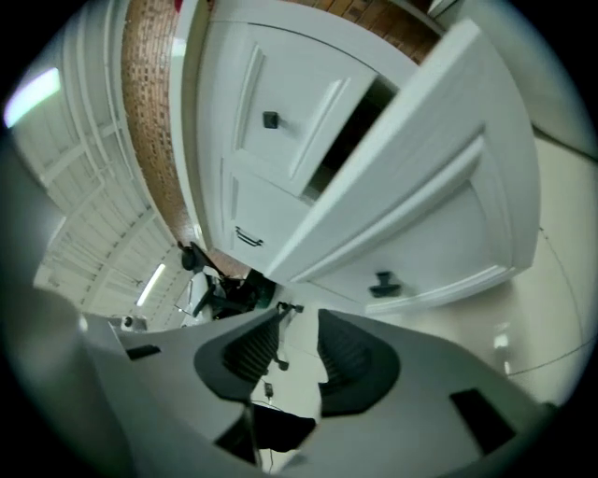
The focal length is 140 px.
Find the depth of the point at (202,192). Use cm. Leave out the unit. 42.6
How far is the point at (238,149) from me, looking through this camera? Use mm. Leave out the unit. 265
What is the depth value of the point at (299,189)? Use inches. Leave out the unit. 11.9
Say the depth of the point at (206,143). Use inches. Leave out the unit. 10.7
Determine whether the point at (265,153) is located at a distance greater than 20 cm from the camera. yes
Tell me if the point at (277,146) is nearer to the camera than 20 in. yes
